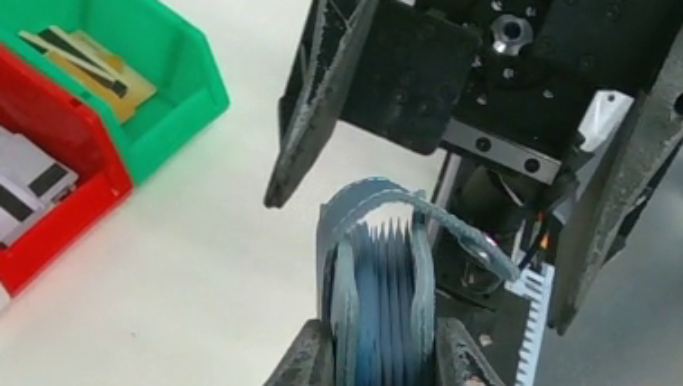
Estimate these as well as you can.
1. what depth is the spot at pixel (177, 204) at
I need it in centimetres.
62.6 cm
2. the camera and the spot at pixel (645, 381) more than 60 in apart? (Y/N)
N
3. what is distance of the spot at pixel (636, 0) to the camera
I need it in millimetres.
251 mm
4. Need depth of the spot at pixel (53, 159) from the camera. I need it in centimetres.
58.5 cm
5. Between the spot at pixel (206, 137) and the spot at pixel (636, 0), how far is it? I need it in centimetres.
47.1 cm
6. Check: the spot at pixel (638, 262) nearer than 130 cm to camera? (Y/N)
Y
